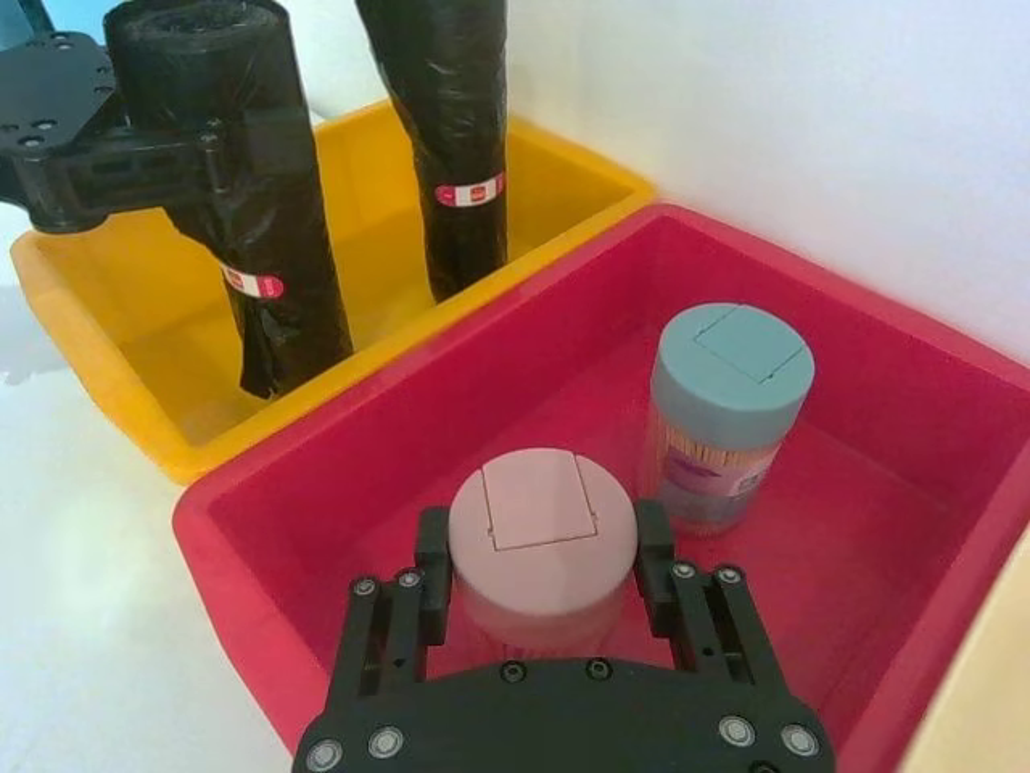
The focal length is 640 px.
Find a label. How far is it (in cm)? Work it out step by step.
Pixel: (462, 197)
Opposite edges: (438, 200), (504, 186)
Apparent span = √((504 − 438)² + (200 − 186)²) = 67 px
Real span ≈ 3.2 cm
Depth = focal length × real span / apparent span = 640 × 3.2 / 67 = 30.6 cm
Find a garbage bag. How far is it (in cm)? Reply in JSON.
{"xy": [198, 63], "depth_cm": 16.8}
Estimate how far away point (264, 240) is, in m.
0.219
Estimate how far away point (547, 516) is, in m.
0.158
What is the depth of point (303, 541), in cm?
22.4
